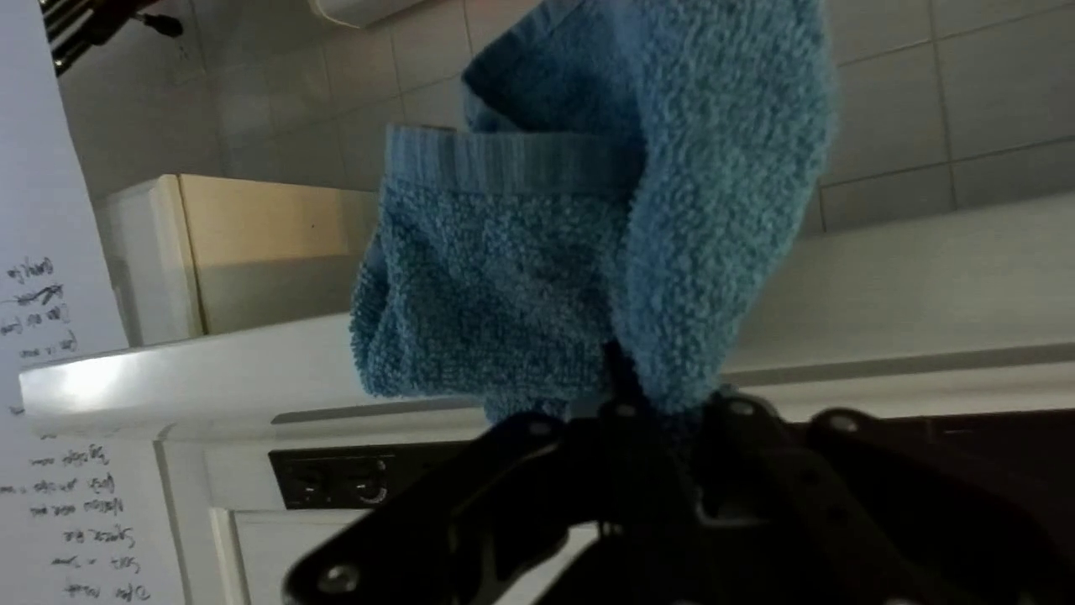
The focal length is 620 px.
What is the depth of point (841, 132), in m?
0.622
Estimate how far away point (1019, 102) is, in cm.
56.1
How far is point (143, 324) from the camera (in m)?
0.563
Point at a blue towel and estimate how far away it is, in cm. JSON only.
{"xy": [537, 269], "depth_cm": 14.8}
